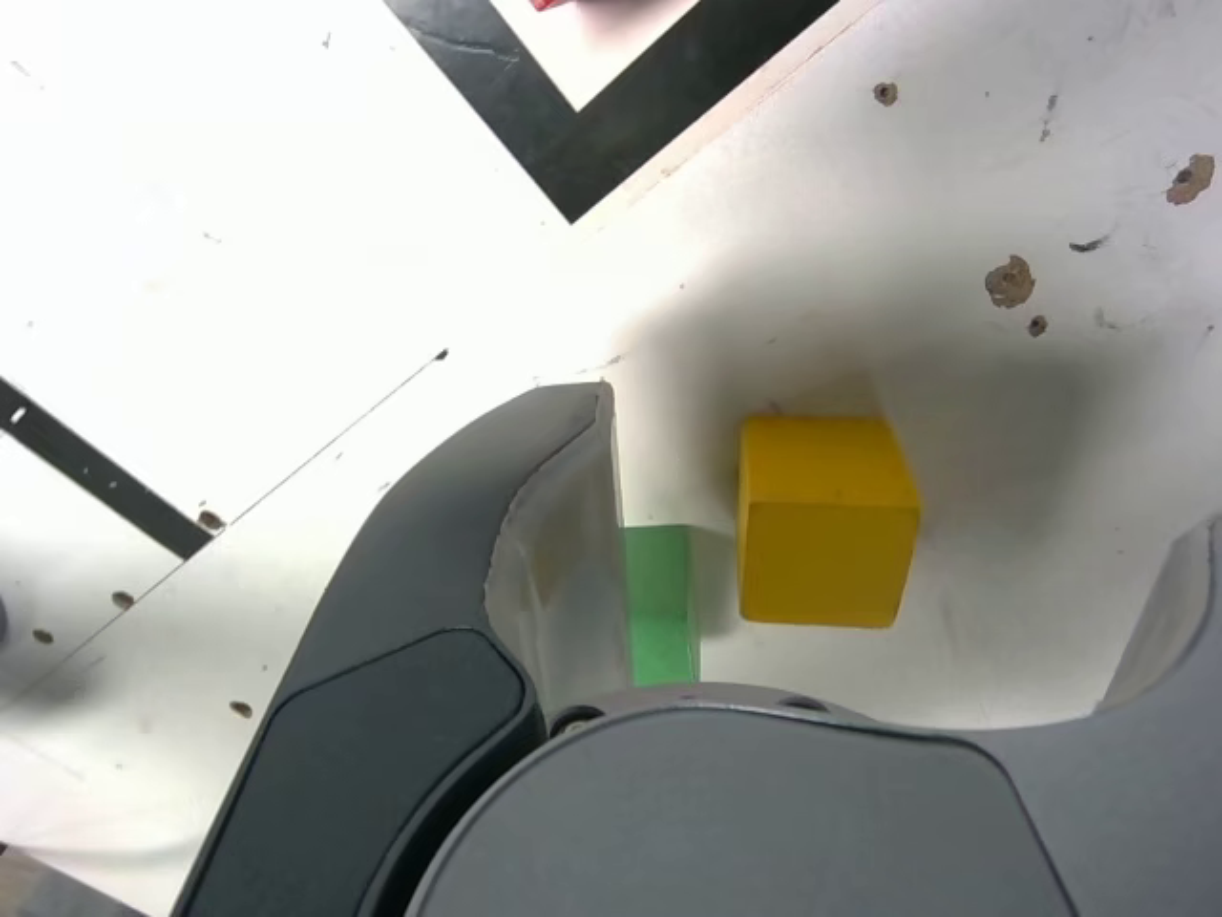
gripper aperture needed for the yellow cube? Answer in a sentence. To grasp the yellow cube, the gripper must open about 4.0 cm.
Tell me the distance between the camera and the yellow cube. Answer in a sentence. The range from the camera to the yellow cube is 17.2 cm.
